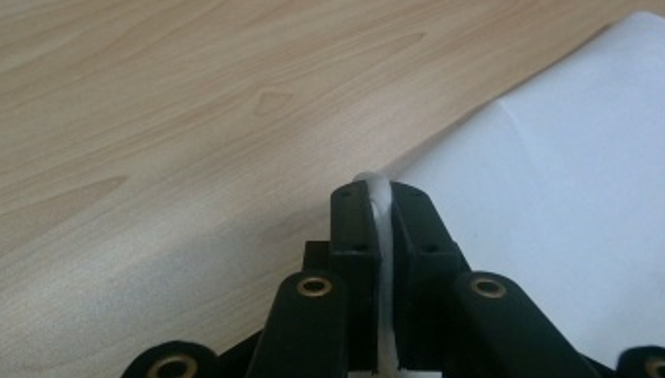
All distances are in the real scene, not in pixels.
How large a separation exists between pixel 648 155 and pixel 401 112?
0.14m

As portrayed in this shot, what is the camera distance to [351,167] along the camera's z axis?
0.20m

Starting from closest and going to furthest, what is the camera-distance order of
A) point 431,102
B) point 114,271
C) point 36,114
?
point 114,271
point 36,114
point 431,102

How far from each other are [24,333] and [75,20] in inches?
5.81

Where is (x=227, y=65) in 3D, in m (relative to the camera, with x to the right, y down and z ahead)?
(-0.052, -0.061, 0.210)

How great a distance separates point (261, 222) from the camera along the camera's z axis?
17.8 cm

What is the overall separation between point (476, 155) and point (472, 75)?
0.06m

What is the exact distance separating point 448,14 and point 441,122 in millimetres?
82

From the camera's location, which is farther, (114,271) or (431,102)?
(431,102)

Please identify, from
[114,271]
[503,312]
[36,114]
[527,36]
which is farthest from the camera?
[527,36]

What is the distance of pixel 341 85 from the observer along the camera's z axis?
0.711 ft

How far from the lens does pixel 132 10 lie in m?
0.21

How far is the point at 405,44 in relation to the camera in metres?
0.24

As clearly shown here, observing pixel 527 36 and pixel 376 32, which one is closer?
pixel 376 32

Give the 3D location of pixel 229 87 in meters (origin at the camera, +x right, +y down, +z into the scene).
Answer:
(-0.050, -0.049, 0.205)

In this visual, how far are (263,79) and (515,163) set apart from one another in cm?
13.2

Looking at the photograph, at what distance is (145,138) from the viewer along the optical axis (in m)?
0.19

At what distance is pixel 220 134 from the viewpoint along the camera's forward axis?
0.19 m

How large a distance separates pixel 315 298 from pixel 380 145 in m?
0.14

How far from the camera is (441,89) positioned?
227 millimetres

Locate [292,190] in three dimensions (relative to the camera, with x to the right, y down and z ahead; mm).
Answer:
(-18, 1, 187)

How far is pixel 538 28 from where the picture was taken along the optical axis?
26.3 cm

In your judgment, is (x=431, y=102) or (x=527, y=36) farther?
(x=527, y=36)
